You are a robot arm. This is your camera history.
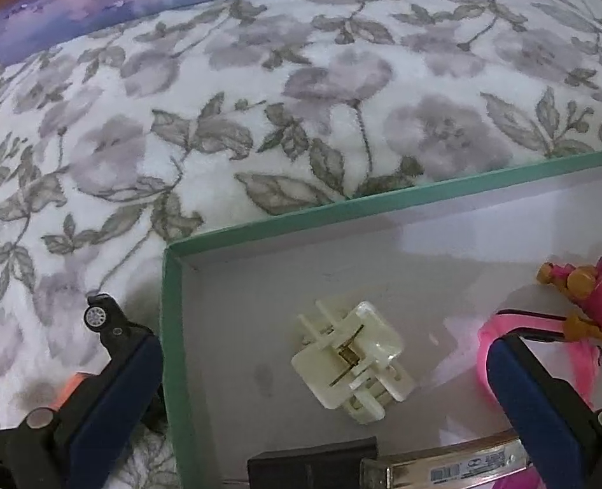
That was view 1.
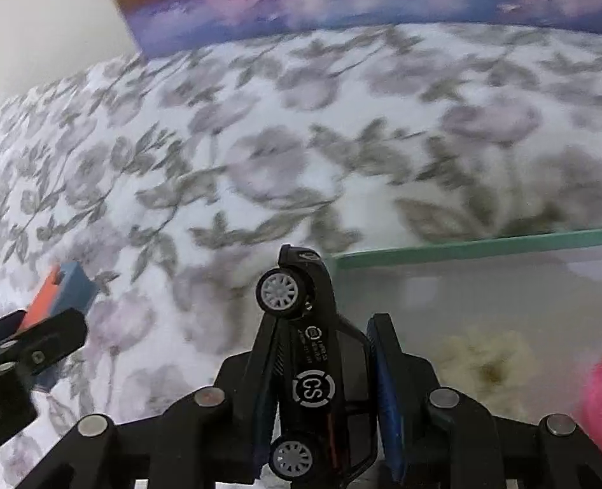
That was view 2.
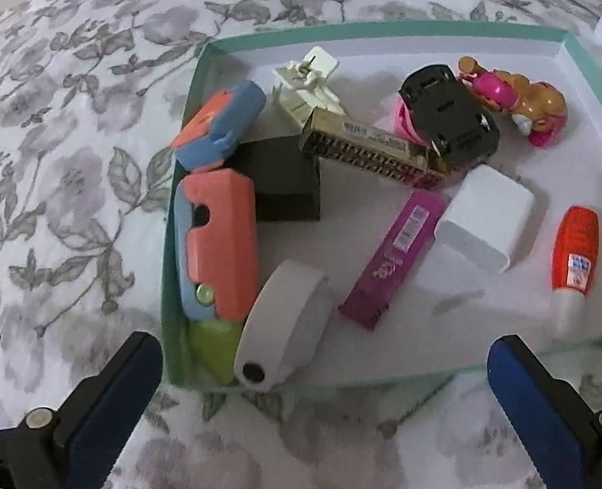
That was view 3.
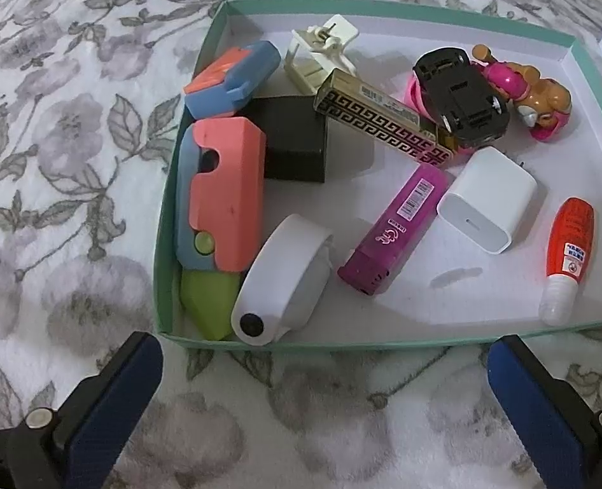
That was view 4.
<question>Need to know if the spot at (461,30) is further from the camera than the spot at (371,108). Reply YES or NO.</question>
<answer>YES</answer>
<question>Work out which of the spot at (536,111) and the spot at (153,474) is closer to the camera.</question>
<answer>the spot at (153,474)</answer>
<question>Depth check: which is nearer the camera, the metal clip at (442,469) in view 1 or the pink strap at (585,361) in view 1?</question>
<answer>the metal clip</answer>
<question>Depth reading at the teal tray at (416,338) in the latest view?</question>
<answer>7.1 in</answer>
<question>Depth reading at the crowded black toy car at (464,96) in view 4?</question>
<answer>7.3 in</answer>
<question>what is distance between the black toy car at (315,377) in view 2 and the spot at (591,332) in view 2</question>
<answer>6.3 in</answer>
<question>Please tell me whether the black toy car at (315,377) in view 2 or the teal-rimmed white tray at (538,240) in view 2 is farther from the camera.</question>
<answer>the teal-rimmed white tray</answer>
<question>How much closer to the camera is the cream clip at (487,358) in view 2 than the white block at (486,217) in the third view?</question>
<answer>1.5 in</answer>
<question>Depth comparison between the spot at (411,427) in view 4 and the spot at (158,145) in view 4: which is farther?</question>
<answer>the spot at (158,145) in view 4</answer>
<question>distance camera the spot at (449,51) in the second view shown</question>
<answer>10.7 in</answer>
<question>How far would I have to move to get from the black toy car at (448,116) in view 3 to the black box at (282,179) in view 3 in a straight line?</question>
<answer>3.7 in</answer>
